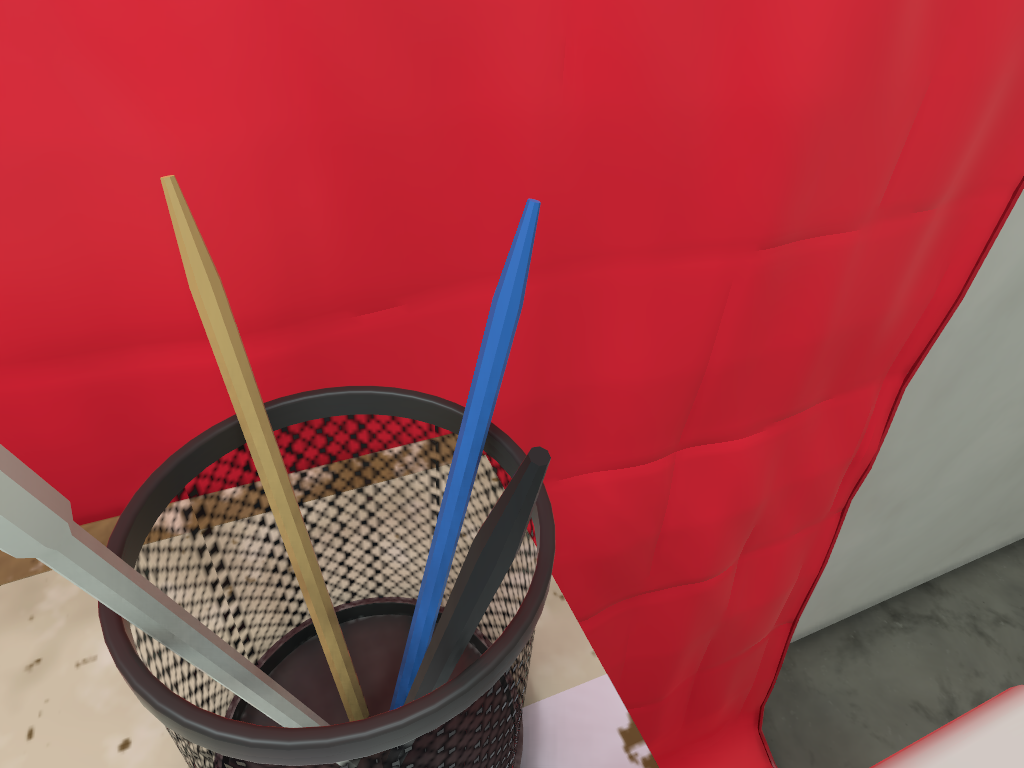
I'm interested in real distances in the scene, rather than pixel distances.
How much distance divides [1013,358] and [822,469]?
32.2 cm

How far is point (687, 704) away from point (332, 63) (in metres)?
0.794

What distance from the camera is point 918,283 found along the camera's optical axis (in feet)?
1.676

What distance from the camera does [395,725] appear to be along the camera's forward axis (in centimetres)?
9.6

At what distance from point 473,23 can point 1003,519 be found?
1.269 meters

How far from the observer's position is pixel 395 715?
0.097m

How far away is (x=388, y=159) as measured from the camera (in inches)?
11.03

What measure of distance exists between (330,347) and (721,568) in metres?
0.458

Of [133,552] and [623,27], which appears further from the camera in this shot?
[623,27]

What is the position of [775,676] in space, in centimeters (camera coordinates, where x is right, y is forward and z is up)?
(34.2, 85.0, -38.0)

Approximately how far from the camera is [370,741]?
0.095 meters

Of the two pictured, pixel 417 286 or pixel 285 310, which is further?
pixel 417 286

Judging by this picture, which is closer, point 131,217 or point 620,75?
point 131,217

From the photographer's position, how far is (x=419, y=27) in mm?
260

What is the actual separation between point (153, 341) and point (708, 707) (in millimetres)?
776

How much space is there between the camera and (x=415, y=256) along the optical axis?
0.317 metres

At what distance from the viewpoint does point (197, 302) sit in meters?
0.125

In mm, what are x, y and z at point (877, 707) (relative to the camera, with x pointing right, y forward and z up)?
(548, 981, -485)

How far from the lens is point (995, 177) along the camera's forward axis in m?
0.466

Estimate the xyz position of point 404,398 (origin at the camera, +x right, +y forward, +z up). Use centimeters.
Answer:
(-2.5, 15.4, -0.3)

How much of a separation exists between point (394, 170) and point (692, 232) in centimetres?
18.4

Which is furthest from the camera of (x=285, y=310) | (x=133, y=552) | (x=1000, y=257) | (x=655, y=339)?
(x=1000, y=257)

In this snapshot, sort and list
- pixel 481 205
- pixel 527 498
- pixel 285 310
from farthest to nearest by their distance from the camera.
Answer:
1. pixel 481 205
2. pixel 285 310
3. pixel 527 498
